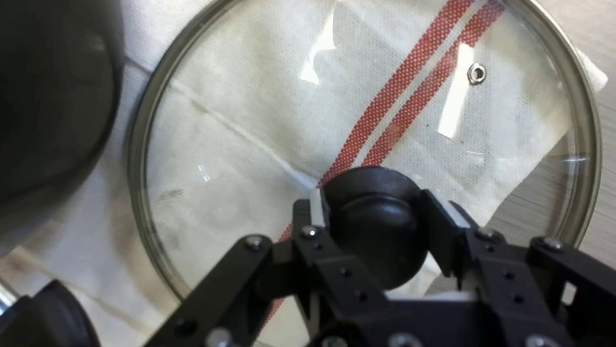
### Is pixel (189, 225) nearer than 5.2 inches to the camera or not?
No.

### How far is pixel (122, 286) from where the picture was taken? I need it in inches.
9.0 inches.

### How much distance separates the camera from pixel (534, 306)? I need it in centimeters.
8.6 centimeters.

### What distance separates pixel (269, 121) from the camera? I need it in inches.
7.4 inches.

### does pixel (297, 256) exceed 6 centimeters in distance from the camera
Yes.

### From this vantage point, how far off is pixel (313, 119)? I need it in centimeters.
18.6 centimeters.

